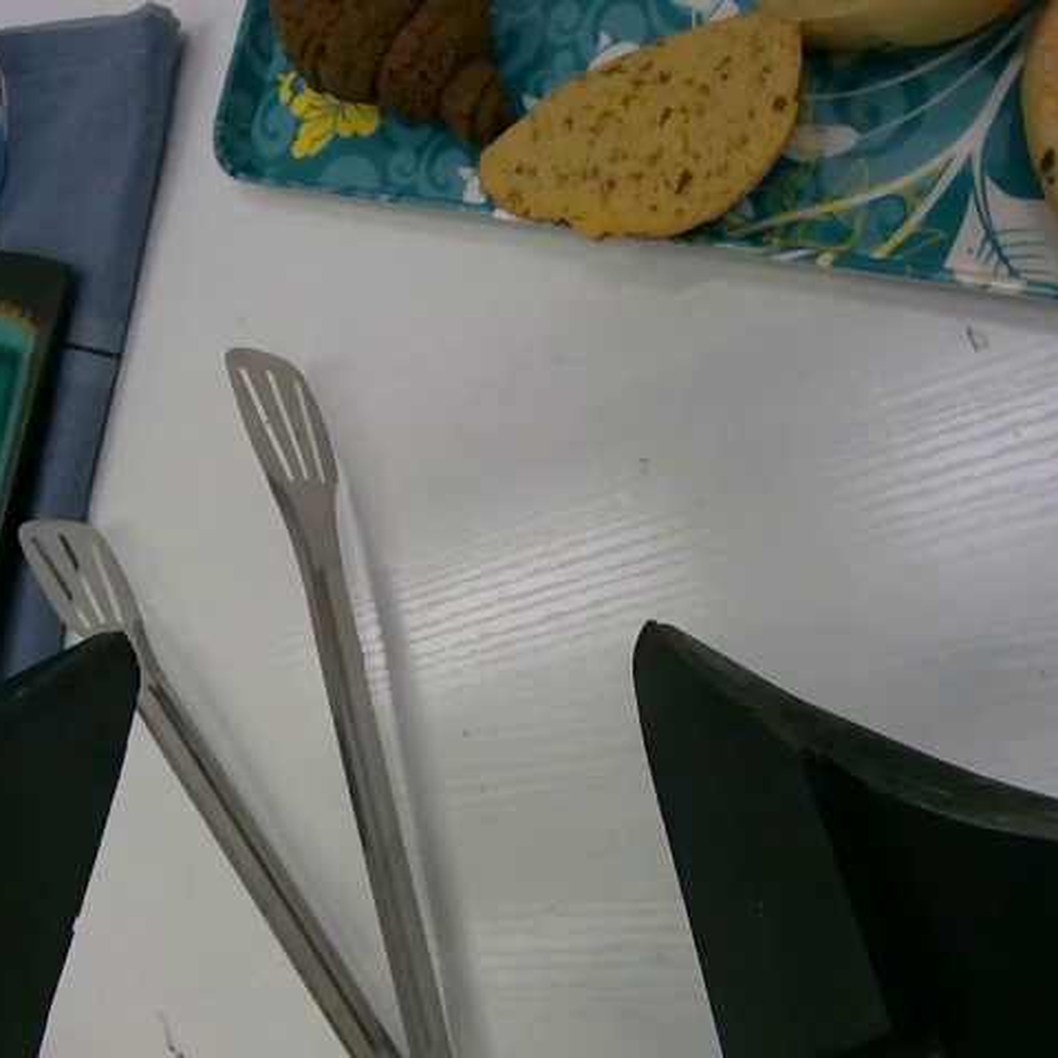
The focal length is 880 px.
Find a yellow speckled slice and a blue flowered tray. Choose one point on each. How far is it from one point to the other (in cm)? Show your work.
Yellow speckled slice: at (646, 144), depth: about 24.2 cm
Blue flowered tray: at (902, 177), depth: about 23.1 cm
Difference across the image: about 6.7 cm
Depth difference = 24.2 - 23.1 = 1.1 cm
Straight-line distance = sqrt(difference across the image^2 + depth difference^2) = sqrt(6.7^2 + 1.1^2) = 6.8 cm
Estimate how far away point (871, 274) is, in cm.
23.6
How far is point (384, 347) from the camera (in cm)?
31.5
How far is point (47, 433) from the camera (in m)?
0.379
